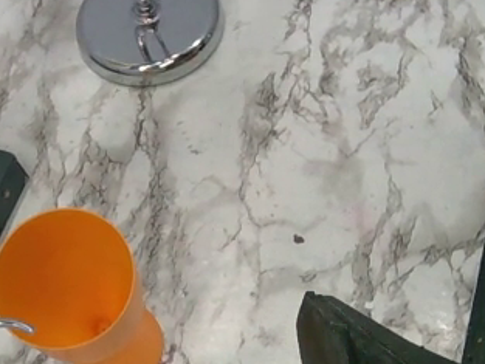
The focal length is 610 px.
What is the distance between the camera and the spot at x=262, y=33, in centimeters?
Approximately 61.7 centimeters.
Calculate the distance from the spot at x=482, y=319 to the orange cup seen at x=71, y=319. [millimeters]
Roughly 310 millimeters.
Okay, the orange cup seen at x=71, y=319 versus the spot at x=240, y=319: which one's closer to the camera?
The orange cup seen at x=71, y=319 is closest.
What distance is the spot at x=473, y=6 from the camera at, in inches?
24.7 inches or so.
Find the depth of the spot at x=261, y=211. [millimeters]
About 525 millimeters from the camera.
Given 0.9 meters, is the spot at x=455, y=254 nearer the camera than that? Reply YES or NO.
YES
